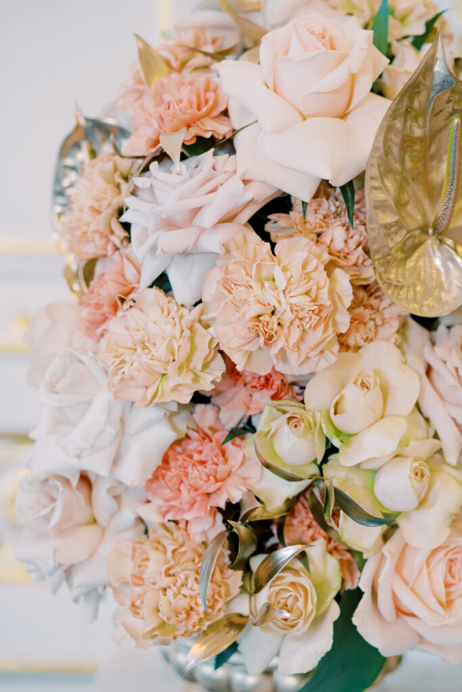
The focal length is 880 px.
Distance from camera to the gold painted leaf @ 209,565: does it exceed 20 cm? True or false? True.
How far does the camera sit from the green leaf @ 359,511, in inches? 17.5 in.
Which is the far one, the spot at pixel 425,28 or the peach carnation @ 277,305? The spot at pixel 425,28.
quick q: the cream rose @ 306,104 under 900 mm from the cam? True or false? True.
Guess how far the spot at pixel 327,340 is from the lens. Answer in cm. 43.0 cm.
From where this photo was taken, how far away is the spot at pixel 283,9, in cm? 47.9 cm.
